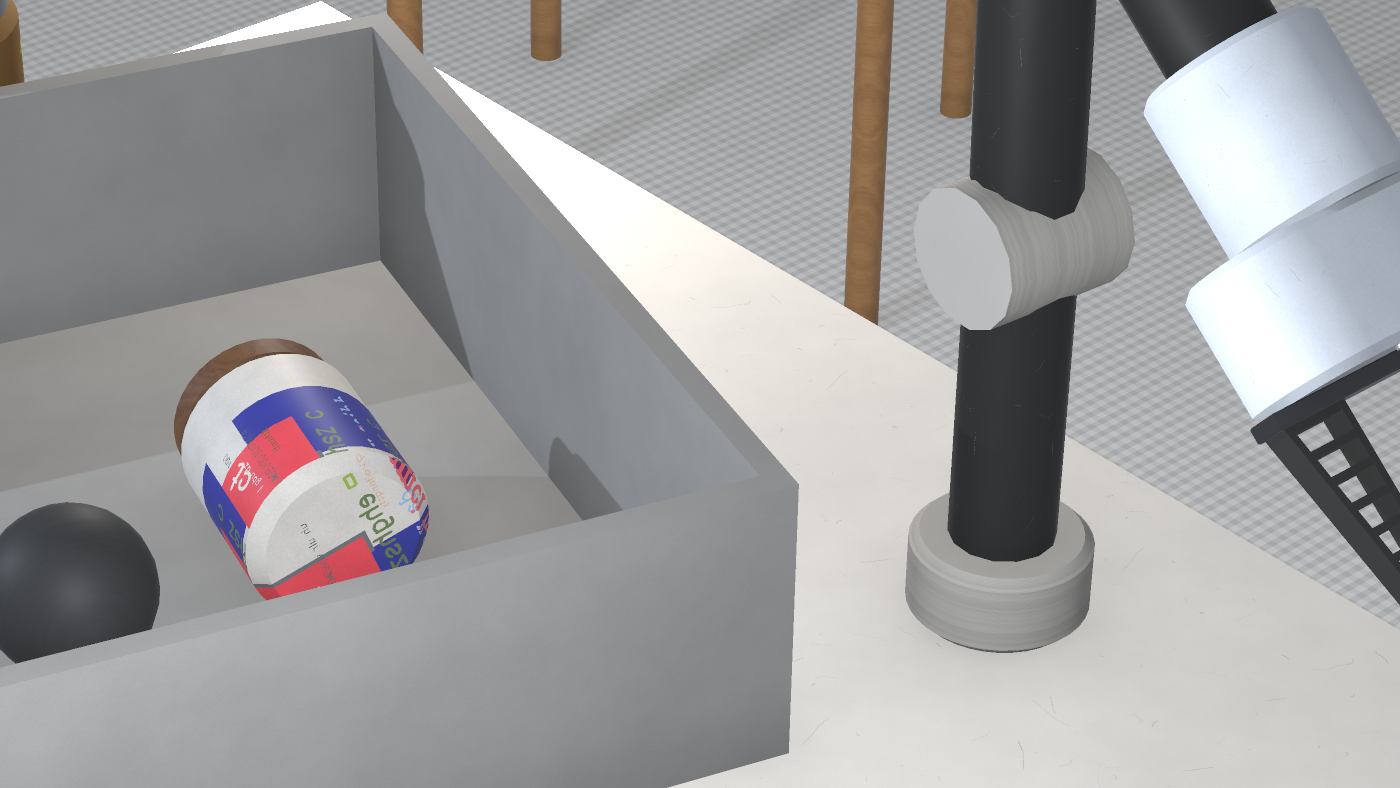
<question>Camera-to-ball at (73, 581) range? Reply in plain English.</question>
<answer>Around 1.35 m.</answer>
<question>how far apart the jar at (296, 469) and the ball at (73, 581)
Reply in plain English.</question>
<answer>About 0.09 m apart.</answer>
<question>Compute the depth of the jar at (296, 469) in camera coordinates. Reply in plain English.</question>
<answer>I'd say 1.38 m.</answer>
